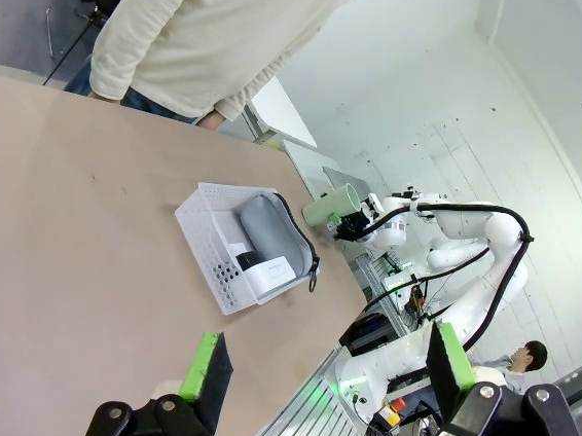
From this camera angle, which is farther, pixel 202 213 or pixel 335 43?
pixel 335 43

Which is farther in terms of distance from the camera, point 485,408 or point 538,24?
point 538,24

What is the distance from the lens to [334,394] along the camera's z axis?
84.1 centimetres

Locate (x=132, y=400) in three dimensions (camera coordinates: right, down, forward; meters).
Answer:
(-0.179, 0.200, 0.352)

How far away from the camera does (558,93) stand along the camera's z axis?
241.2cm

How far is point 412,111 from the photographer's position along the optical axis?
3494mm

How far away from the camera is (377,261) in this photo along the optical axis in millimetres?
2400

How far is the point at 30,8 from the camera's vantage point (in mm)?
1353

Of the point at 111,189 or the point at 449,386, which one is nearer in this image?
the point at 449,386

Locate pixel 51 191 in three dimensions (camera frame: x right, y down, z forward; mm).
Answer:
(-304, -36, 405)

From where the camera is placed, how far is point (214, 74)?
0.737m

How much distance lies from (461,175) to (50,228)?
3.510m

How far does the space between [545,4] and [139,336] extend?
111.58 inches

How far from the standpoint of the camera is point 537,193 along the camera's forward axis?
9.712ft

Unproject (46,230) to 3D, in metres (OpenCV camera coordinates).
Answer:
(-0.289, 0.012, 0.373)

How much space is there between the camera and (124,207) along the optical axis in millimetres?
510

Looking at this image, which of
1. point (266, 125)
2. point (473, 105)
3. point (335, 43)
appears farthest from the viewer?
point (473, 105)

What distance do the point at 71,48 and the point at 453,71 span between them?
10.830ft

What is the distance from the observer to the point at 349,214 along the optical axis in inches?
43.30

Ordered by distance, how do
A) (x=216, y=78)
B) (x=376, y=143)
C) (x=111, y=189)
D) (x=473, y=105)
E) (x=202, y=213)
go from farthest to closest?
(x=376, y=143), (x=473, y=105), (x=216, y=78), (x=202, y=213), (x=111, y=189)

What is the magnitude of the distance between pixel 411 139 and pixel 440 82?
0.664 metres

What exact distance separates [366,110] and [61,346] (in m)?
3.777

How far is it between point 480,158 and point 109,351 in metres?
3.554
